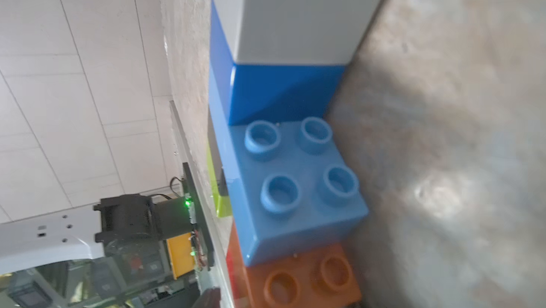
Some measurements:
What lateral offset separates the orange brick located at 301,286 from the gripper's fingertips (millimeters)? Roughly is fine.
7 millimeters right

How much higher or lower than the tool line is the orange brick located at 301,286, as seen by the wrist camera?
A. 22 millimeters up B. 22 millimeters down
A

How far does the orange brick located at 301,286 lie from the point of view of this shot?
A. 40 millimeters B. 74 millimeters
B

